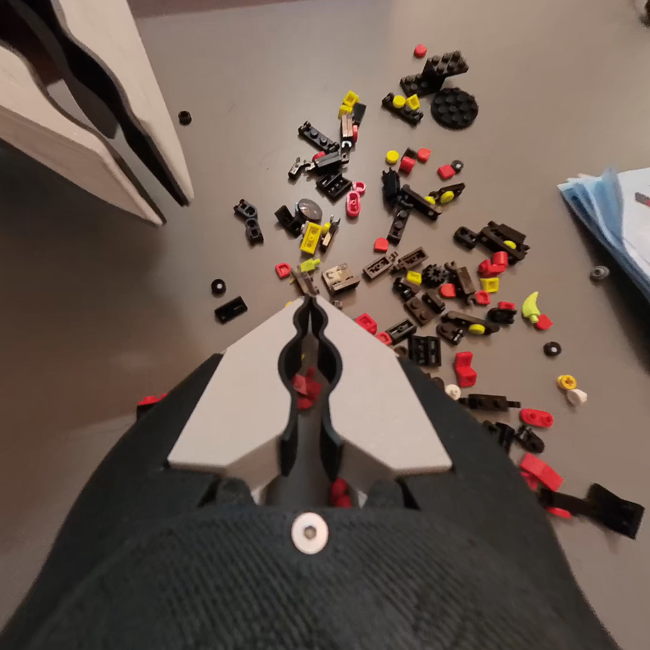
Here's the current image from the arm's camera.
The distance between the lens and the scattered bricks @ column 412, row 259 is 176 millimetres.
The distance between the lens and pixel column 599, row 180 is 201 millimetres.
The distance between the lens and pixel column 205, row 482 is 60 millimetres.
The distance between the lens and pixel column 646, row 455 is 166 millimetres.
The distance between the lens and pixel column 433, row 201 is 187 millimetres.
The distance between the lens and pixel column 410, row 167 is 193 millimetres.
